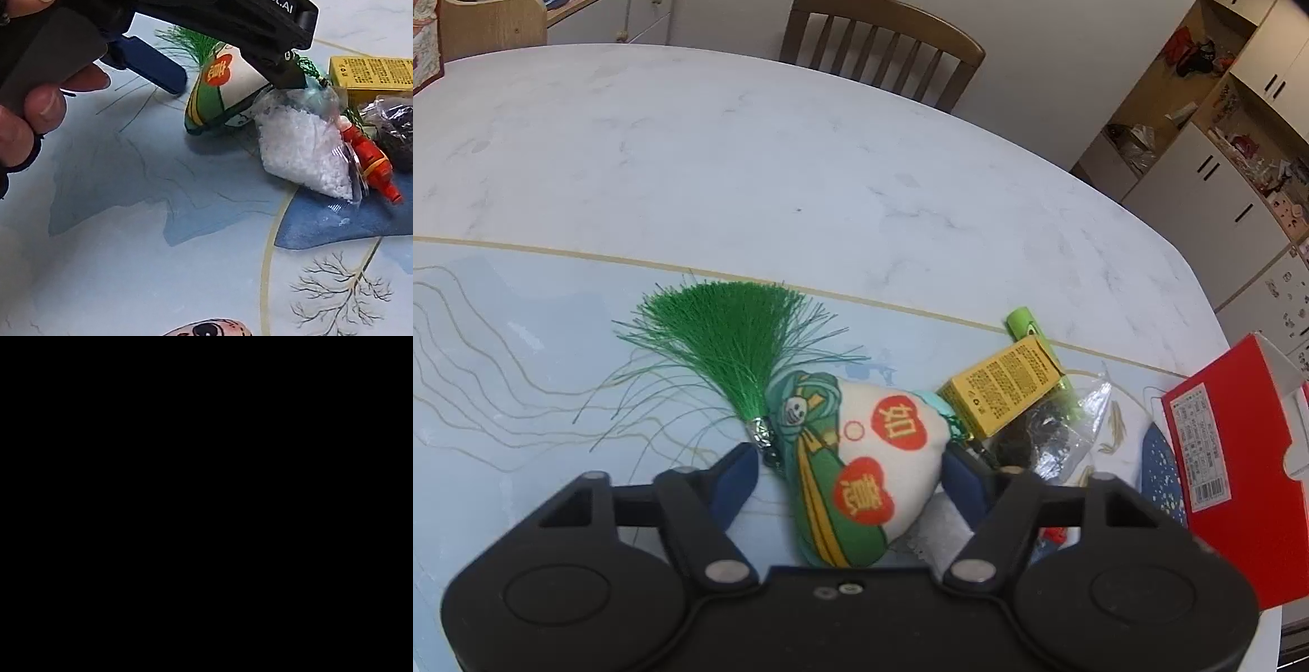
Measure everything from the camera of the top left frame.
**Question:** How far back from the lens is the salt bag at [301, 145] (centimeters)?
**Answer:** 22.0 cm

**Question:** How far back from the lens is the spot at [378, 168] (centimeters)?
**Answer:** 20.6 cm

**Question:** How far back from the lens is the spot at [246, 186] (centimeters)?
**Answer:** 23.7 cm

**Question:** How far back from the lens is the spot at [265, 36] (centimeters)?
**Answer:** 18.0 cm

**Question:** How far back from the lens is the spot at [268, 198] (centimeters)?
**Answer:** 23.0 cm

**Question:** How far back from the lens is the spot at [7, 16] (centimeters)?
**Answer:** 12.8 cm

